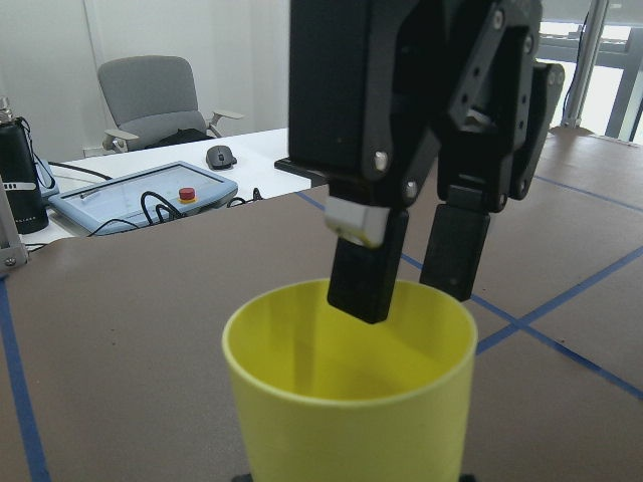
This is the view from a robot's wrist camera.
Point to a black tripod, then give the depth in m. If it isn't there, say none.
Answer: none
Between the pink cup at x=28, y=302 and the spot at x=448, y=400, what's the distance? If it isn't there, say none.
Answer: none
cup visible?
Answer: Yes.
